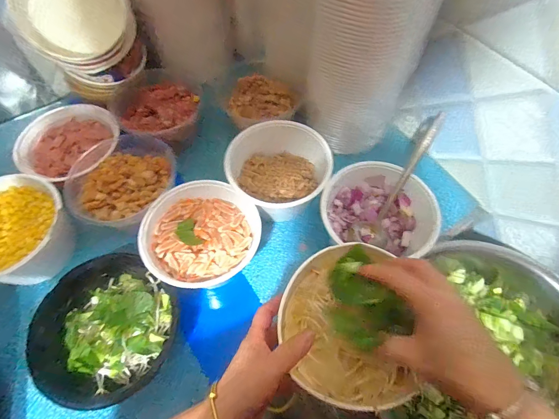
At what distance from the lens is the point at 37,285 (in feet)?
1.727

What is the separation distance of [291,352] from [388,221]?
30.5 centimetres

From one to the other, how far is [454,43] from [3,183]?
72.6cm

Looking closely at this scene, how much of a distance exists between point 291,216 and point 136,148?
303 millimetres

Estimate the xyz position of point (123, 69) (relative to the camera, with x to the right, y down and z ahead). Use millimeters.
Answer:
(-295, -265, 606)

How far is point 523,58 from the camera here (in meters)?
0.429

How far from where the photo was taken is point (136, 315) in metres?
0.443

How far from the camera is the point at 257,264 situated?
0.530 metres

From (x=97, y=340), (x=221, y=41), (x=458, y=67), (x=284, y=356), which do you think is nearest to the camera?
(x=284, y=356)

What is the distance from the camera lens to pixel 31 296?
1.707 ft

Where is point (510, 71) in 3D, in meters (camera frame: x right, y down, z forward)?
(0.324, -0.194, 0.452)

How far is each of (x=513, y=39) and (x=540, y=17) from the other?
0.118 ft

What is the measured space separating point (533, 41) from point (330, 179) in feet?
1.013

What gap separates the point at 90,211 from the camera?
51.2 centimetres

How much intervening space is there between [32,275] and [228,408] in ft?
1.447

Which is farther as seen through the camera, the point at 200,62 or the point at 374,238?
the point at 200,62

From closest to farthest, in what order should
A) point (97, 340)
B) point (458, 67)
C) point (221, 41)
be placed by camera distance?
point (97, 340), point (458, 67), point (221, 41)

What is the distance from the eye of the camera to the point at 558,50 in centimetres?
39.6

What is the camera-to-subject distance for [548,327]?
19.92 inches

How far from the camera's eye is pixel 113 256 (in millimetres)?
500

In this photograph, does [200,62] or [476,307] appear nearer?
[476,307]

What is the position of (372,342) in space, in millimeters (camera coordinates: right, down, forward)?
(79, 112, 271)
